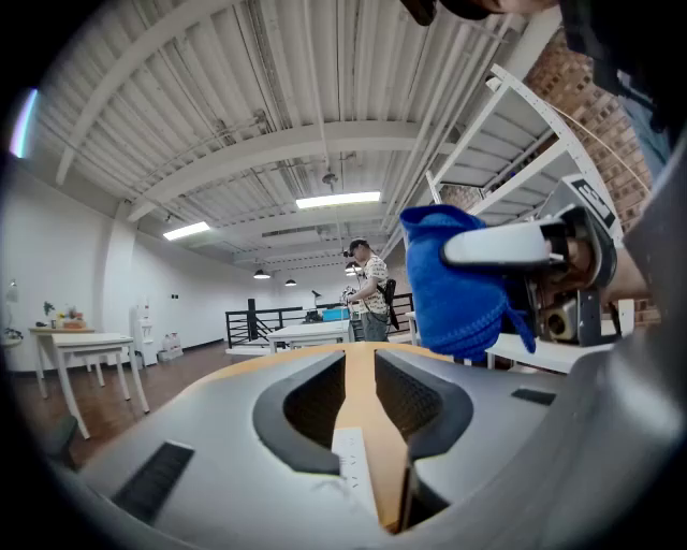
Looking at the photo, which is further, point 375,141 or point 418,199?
point 418,199

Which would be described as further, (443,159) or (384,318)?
(443,159)

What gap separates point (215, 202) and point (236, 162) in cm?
136.1

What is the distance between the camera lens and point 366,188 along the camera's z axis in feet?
8.624

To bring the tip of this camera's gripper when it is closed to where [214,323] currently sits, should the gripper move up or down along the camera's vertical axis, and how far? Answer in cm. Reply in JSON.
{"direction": "down", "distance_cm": 119.1}

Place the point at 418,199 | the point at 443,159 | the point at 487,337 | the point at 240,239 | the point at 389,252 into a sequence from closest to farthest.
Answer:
the point at 487,337, the point at 443,159, the point at 418,199, the point at 240,239, the point at 389,252

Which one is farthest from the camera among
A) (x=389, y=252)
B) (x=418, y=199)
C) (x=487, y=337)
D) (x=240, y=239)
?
(x=389, y=252)

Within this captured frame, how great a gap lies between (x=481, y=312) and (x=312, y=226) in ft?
11.526

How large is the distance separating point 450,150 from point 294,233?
3.222 metres

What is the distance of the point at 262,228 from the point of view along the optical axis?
2946 mm

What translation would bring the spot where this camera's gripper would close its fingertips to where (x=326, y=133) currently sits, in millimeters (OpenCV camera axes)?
(-276, -1490, 1266)

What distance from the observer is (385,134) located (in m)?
1.396

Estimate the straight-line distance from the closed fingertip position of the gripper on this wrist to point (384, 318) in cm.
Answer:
138.5

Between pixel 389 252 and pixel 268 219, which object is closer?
pixel 268 219

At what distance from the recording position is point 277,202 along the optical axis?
265.7 centimetres

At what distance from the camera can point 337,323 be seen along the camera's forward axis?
174.8cm

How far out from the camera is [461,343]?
93 millimetres

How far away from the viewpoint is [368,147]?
1.510m

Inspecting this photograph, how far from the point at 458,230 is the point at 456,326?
0.231 ft

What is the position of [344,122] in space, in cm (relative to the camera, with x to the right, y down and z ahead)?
(-9.4, -162.4, 139.9)

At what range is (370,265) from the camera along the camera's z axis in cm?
147.3

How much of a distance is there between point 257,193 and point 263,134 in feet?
3.740

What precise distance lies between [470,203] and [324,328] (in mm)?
2141

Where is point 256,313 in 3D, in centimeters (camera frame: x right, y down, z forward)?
(-195.1, 83.8, 294.4)

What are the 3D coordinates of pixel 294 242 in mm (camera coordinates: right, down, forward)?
(-1478, -756, 3973)

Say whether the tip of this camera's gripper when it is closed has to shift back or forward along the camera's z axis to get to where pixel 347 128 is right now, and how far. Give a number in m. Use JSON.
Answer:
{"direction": "forward", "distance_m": 1.280}

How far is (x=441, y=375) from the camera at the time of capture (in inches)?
2.57
